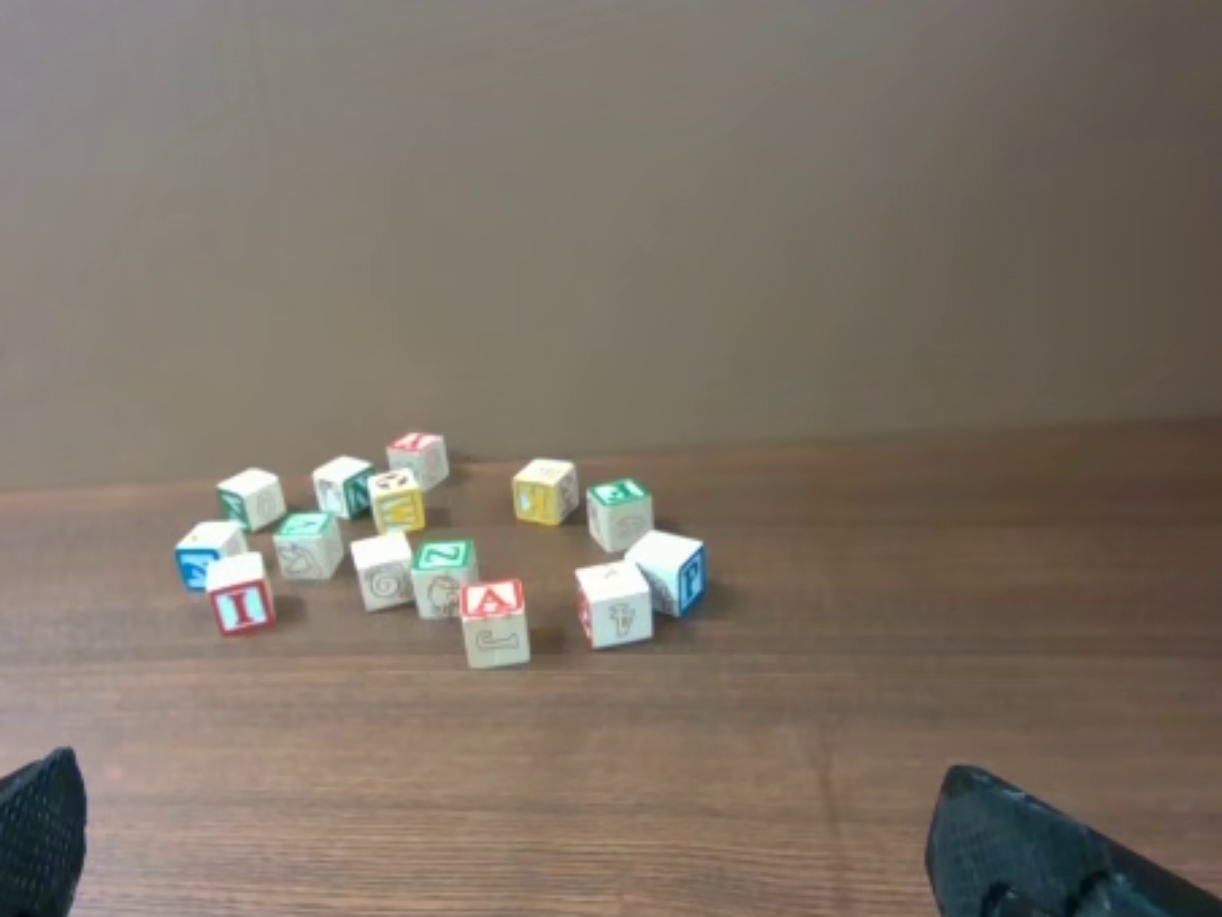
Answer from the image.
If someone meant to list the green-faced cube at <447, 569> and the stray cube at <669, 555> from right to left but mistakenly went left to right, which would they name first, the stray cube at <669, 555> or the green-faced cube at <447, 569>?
the green-faced cube

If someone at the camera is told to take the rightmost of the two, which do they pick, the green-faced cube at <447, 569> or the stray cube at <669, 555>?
the stray cube

